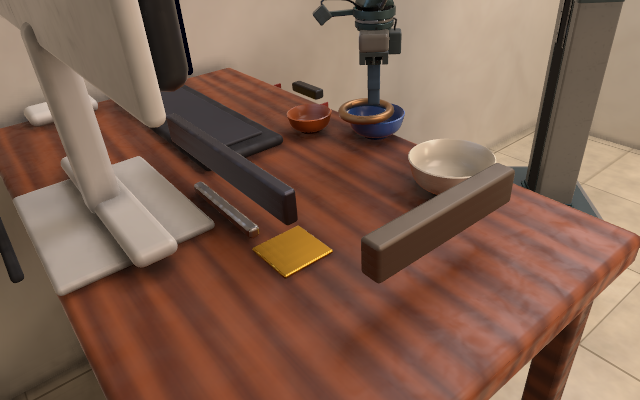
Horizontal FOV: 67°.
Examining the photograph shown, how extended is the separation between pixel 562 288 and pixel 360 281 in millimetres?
235

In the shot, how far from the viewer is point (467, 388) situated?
460 millimetres

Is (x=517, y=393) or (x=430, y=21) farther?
(x=430, y=21)

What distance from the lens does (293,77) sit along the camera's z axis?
5.190ft

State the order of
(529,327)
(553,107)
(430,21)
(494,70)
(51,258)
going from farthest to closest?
(494,70) > (430,21) > (553,107) > (51,258) > (529,327)

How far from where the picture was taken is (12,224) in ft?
4.00

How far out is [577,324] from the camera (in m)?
0.70

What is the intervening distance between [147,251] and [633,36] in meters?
2.51

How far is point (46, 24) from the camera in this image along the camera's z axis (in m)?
0.50

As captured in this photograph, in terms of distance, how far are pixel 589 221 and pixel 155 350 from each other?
58.6 cm

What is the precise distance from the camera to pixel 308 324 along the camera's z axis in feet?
1.77

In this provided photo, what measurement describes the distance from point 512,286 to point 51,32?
1.897ft

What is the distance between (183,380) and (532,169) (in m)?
1.47

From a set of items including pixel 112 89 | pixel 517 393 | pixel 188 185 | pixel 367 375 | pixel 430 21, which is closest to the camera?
pixel 112 89

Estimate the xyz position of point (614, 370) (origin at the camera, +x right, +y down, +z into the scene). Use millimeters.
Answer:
(833, 482, 1363)

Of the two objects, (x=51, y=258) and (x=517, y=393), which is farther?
(x=517, y=393)

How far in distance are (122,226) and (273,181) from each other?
8.71 inches

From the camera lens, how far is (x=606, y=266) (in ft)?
1.95

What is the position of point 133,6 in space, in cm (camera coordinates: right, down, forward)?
(-12.0, -12.5, 31.1)

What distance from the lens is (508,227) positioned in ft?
2.19

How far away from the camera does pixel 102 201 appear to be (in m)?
0.71

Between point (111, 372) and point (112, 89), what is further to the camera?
point (111, 372)

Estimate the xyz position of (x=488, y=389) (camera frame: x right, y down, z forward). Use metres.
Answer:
(0.166, 0.187, 0.476)
